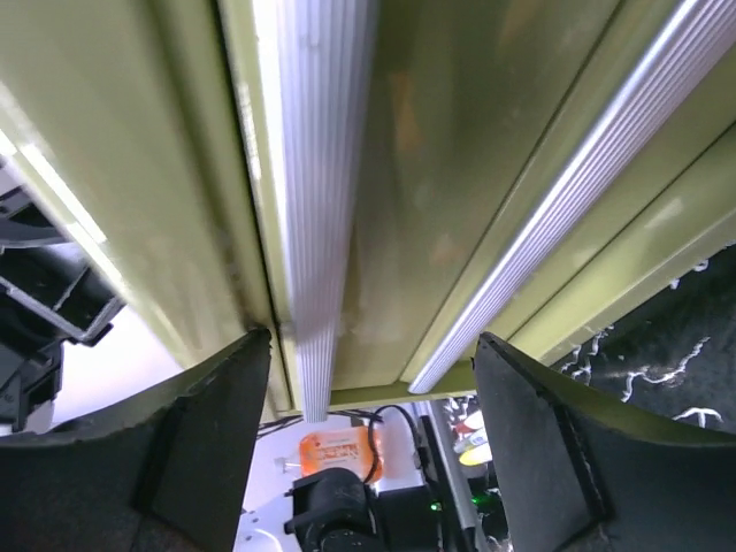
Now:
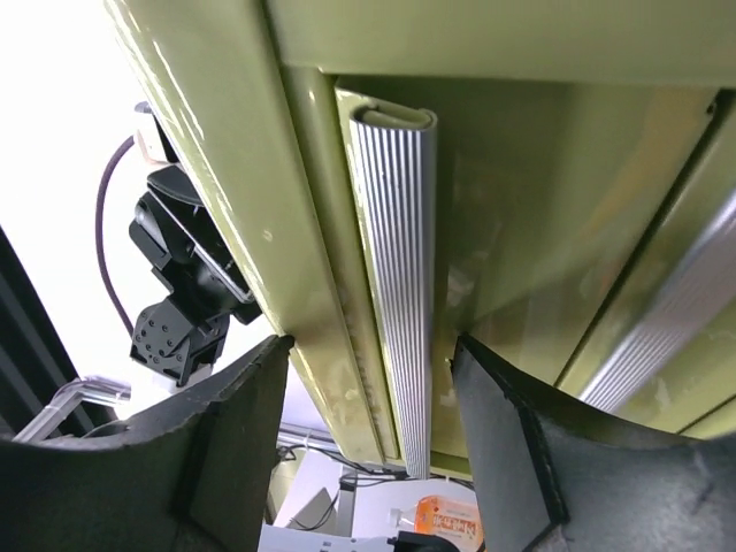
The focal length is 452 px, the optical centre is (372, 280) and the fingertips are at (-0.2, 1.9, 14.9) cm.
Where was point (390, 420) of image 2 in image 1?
[283, 374]
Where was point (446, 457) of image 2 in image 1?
[339, 392]
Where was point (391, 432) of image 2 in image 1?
[284, 386]
